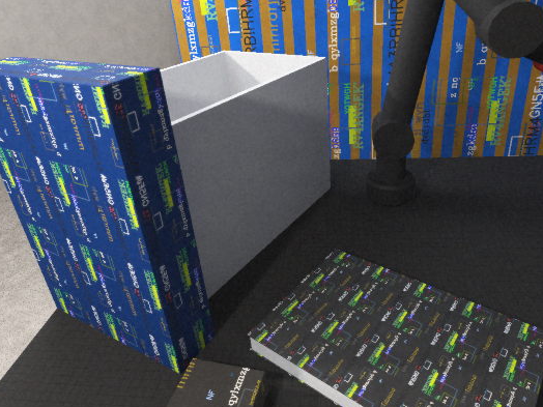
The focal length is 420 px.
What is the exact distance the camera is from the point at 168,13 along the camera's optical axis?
2.620 metres

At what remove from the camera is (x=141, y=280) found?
1.250 ft

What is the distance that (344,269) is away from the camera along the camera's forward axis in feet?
1.647

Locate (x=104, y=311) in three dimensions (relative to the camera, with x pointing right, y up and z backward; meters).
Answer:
(-0.173, -0.111, -0.457)

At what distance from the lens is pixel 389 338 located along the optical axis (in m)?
0.413

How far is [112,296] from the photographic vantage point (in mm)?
429

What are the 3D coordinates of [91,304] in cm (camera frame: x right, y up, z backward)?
(-19.0, -10.7, -46.7)

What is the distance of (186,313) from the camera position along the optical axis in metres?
0.415

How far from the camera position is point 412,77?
1.811 feet

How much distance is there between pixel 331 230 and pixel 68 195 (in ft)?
1.160

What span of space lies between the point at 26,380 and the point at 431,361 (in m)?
0.391

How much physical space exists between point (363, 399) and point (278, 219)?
28.4 cm

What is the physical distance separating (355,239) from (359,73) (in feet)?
1.506

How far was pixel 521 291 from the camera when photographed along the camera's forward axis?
475mm

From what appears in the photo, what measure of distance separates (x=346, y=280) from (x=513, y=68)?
2.171 feet

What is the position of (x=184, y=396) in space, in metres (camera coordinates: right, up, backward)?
(-0.073, -0.163, -0.377)

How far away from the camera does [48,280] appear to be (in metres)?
0.500
